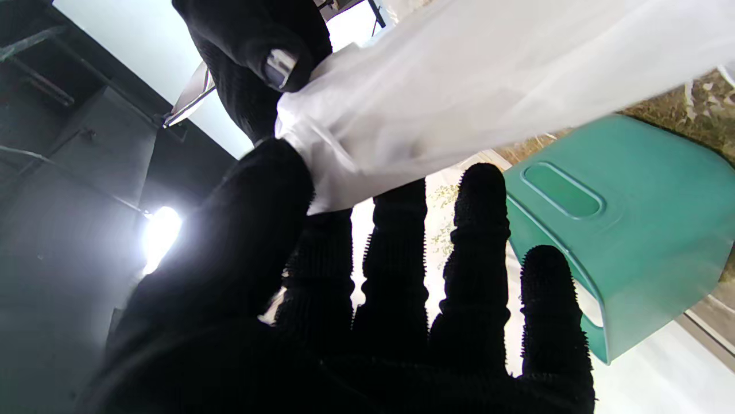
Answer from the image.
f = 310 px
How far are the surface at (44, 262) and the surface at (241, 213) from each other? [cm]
301.2 cm
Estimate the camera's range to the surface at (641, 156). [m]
0.261 m
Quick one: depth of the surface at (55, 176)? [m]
2.499 m
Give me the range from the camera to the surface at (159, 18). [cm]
300.8 cm
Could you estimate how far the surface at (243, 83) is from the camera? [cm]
17.2 cm
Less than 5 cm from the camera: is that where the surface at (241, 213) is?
no
